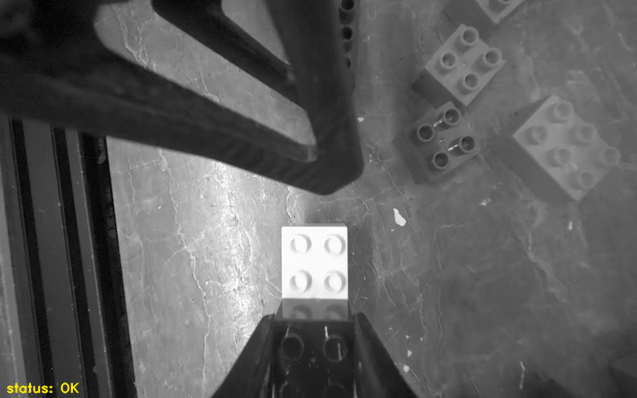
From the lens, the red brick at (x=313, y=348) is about 8.6cm away.
